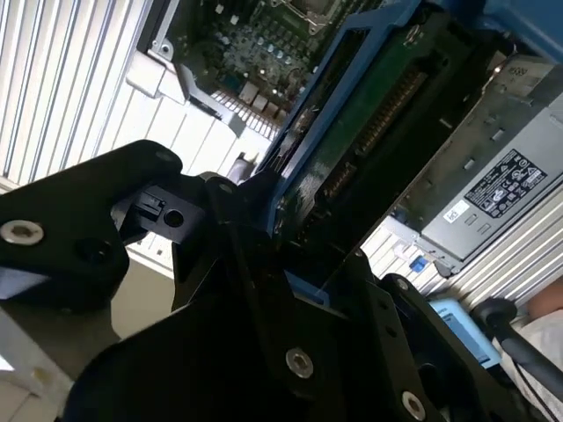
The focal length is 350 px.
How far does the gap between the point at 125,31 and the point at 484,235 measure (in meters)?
0.518

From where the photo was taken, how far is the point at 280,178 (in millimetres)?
146

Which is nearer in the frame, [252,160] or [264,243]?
[264,243]

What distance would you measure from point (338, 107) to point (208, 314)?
8.1 centimetres

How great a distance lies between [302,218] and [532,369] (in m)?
0.664

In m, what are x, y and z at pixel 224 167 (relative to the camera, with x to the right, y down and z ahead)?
(-0.086, -0.066, 0.550)

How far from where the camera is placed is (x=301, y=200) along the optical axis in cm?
12.0

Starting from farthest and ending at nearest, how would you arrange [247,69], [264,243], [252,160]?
[252,160]
[247,69]
[264,243]

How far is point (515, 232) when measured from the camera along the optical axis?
0.567 metres

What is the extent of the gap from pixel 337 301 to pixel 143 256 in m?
0.612

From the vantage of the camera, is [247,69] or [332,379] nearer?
[332,379]

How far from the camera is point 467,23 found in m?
0.091

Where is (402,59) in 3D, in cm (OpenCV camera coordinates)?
(3.5, -4.3, 9.8)

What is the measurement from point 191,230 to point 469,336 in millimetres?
701

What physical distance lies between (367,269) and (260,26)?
0.400 m

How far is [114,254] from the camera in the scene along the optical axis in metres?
0.071

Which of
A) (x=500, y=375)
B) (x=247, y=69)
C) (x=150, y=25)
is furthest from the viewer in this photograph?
(x=500, y=375)

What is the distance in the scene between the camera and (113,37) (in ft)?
1.549

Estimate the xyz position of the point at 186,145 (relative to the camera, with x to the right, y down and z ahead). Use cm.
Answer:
(-14.3, -9.9, 53.8)

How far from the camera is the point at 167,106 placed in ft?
1.677

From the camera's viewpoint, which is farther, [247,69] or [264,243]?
[247,69]

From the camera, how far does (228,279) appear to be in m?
0.086

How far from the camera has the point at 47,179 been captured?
0.261ft
